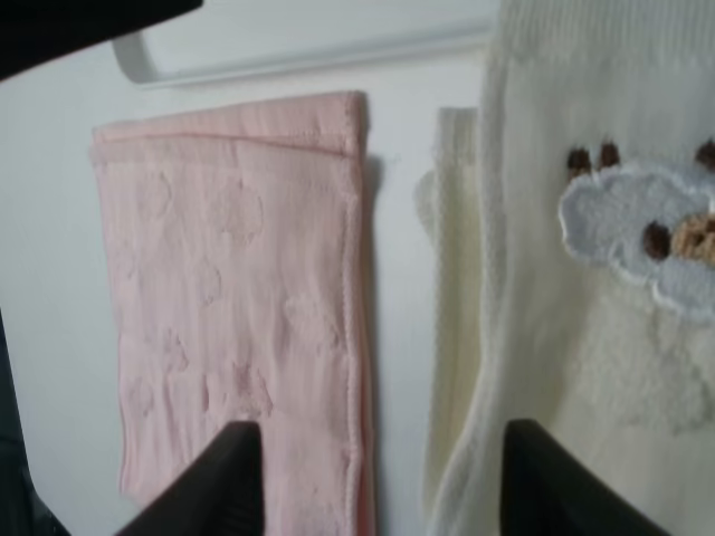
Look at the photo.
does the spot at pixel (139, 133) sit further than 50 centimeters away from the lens No
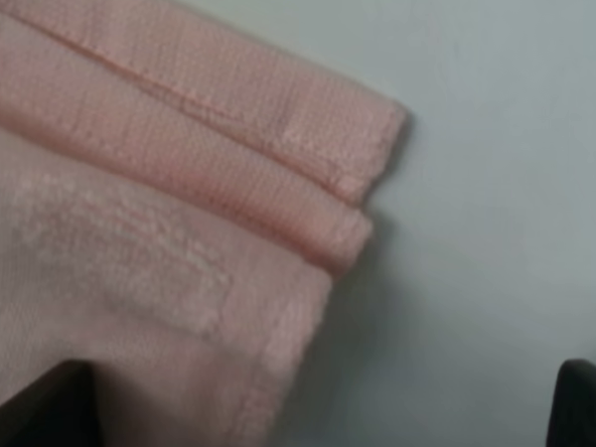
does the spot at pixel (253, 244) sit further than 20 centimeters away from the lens No
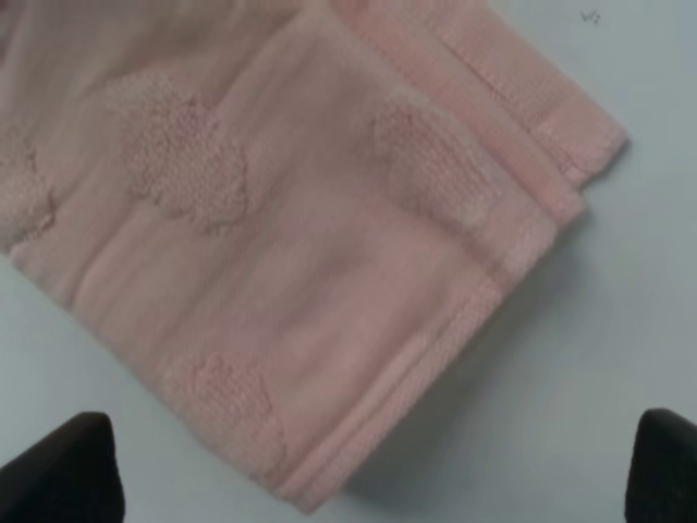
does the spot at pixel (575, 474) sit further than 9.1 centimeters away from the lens Yes
